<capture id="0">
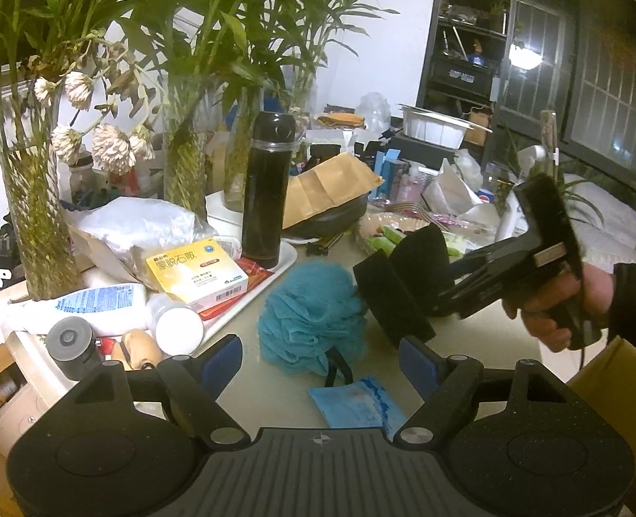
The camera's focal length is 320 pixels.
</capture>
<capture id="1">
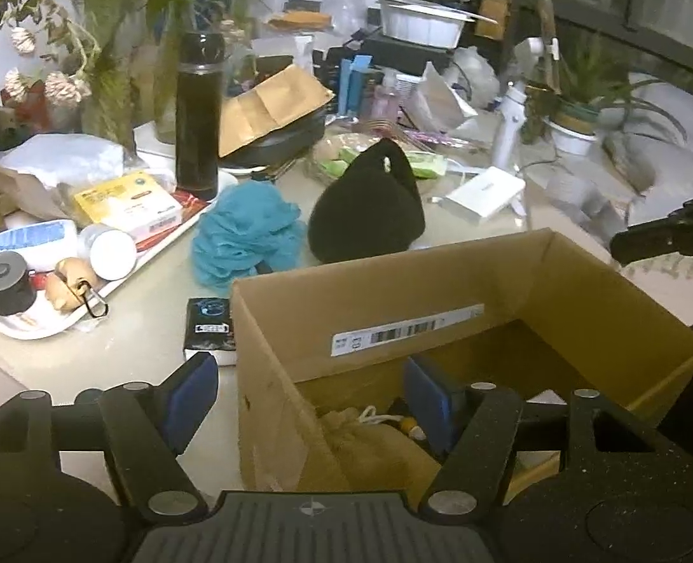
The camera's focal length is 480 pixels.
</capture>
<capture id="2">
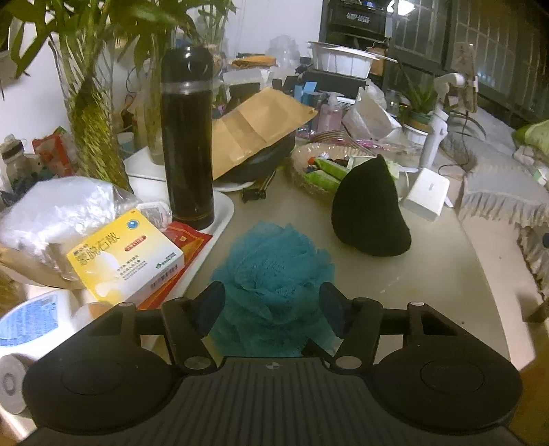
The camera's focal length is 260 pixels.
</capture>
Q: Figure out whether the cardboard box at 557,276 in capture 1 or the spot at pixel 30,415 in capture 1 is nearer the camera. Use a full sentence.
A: When the spot at pixel 30,415 in capture 1 and the cardboard box at 557,276 in capture 1 are compared by distance to the camera, the closer is the spot at pixel 30,415 in capture 1.
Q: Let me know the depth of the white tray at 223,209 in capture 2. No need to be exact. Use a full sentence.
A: From the lens, the white tray at 223,209 in capture 2 is about 38 cm away.
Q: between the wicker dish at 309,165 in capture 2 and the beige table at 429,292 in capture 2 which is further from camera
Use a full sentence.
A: Comparing the beige table at 429,292 in capture 2 and the wicker dish at 309,165 in capture 2, the more distant object is the wicker dish.
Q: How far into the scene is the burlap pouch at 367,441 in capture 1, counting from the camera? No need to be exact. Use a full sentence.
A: The camera sees the burlap pouch at 367,441 in capture 1 at a depth of 32 cm.
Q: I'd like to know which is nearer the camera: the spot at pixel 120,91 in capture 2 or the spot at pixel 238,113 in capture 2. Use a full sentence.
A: Looking at the spot at pixel 120,91 in capture 2 and the spot at pixel 238,113 in capture 2, the camera sits closer to the spot at pixel 238,113 in capture 2.
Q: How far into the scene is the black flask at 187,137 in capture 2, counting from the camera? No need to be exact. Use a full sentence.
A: The camera depth at the black flask at 187,137 in capture 2 is 27 cm.
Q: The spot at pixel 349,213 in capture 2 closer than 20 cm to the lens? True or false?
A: False
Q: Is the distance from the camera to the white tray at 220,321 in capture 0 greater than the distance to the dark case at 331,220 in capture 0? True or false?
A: False
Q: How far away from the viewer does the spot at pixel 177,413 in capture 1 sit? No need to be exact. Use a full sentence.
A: The camera sees the spot at pixel 177,413 in capture 1 at a depth of 11 cm.
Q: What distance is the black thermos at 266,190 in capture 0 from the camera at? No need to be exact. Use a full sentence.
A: The camera sees the black thermos at 266,190 in capture 0 at a depth of 45 cm.
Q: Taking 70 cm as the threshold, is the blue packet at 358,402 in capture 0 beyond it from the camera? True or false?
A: False
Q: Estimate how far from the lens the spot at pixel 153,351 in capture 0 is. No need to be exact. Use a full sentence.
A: The distance from the camera to the spot at pixel 153,351 in capture 0 is 27 cm.
